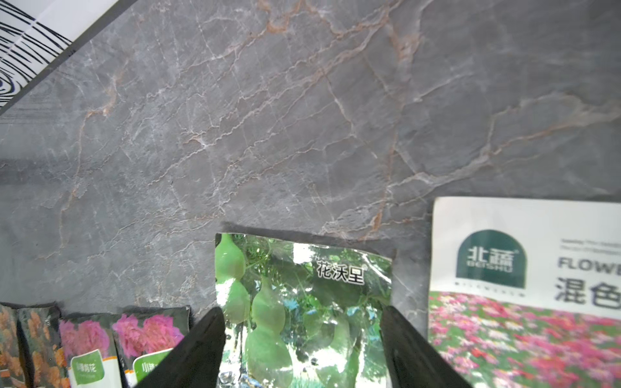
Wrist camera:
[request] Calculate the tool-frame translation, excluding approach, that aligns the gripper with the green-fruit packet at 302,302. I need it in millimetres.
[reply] left by 2; down by 30
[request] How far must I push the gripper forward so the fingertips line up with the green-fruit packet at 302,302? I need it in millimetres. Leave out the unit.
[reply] 31
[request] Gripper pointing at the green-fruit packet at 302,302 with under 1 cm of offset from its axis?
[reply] No
